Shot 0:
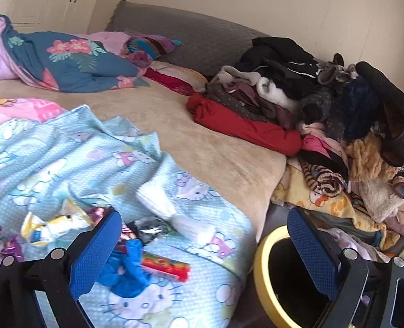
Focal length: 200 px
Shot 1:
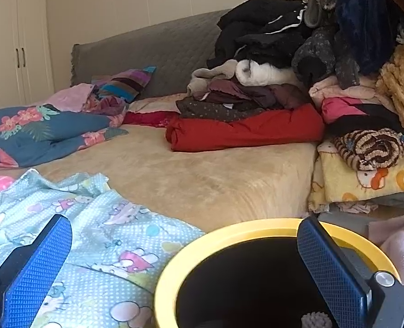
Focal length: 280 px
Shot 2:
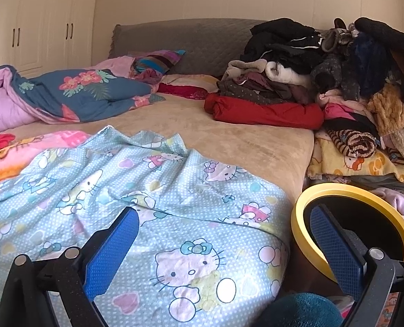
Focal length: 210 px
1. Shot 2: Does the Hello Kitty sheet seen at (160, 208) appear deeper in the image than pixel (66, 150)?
no
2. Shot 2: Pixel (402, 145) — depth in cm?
57.5 cm
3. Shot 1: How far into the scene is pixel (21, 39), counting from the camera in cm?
241.3 cm
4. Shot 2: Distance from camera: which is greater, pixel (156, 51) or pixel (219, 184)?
pixel (156, 51)
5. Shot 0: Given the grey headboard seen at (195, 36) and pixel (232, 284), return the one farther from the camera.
the grey headboard seen at (195, 36)
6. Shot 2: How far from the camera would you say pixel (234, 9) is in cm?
144.9 cm
